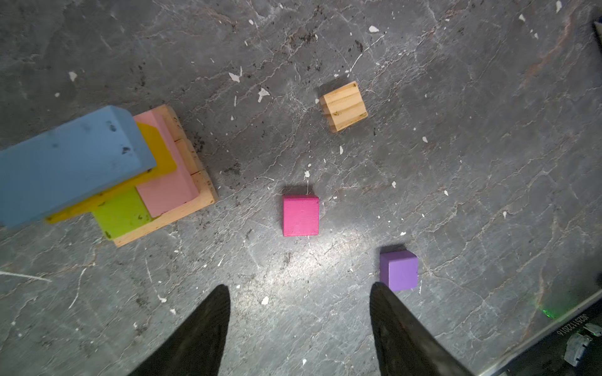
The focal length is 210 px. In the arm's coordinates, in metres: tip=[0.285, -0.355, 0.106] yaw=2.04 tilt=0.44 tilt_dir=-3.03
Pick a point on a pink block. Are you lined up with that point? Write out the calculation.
Pink block: pixel (302, 206)
Where the gripper would land: (281, 233)
Offset right in the picture ~ 0.016 m
Offset up in the picture ~ 0.025 m
Picture right, in the arm's axes = (cos(yaw), sin(yaw)) = (cos(2.04), sin(2.04)) = (-0.452, 0.892)
Picture up, in the arm's axes = (-sin(yaw), cos(yaw)) = (-0.892, -0.452)
Move = offset right * picture right + offset up * picture up = 0.016 * (-0.452, 0.892) + 0.025 * (-0.892, -0.452) = (-0.030, 0.003) m
Target = tip + move = (0.285, -0.355) + (-0.030, 0.003) = (0.255, -0.352) m
Length of the move = sqrt((-0.030)**2 + 0.003**2) = 0.030 m
Lined up (within 0.02 m)? 0.030 >= 0.02, so no
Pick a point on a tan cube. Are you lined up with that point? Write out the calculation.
Tan cube: pixel (343, 106)
Where the gripper would land: (281, 233)
Offset right in the picture ~ 0.050 m
Offset up in the picture ~ 0.101 m
Picture right, in the arm's axes = (cos(yaw), sin(yaw)) = (cos(2.04), sin(2.04)) = (-0.452, 0.892)
Picture up, in the arm's axes = (-sin(yaw), cos(yaw)) = (-0.892, -0.452)
Move = offset right * picture right + offset up * picture up = 0.050 * (-0.452, 0.892) + 0.101 * (-0.892, -0.452) = (-0.113, -0.001) m
Target = tip + move = (0.285, -0.355) + (-0.113, -0.001) = (0.172, -0.356) m
Length of the move = sqrt((-0.113)**2 + (-0.001)**2) = 0.113 m
Lined up (within 0.02 m)? 0.113 >= 0.02, so no
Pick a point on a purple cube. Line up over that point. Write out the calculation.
Purple cube: pixel (400, 261)
Where the gripper would land: (281, 233)
Offset right in the picture ~ 0.109 m
Offset up in the picture ~ -0.026 m
Picture right, in the arm's axes = (cos(yaw), sin(yaw)) = (cos(2.04), sin(2.04)) = (-0.452, 0.892)
Picture up, in the arm's axes = (-sin(yaw), cos(yaw)) = (-0.892, -0.452)
Move = offset right * picture right + offset up * picture up = 0.109 * (-0.452, 0.892) + (-0.026) * (-0.892, -0.452) = (-0.026, 0.109) m
Target = tip + move = (0.285, -0.355) + (-0.026, 0.109) = (0.259, -0.246) m
Length of the move = sqrt((-0.026)**2 + 0.109**2) = 0.112 m
Lined up before the move (within 0.02 m)? 0.112 >= 0.02, so no
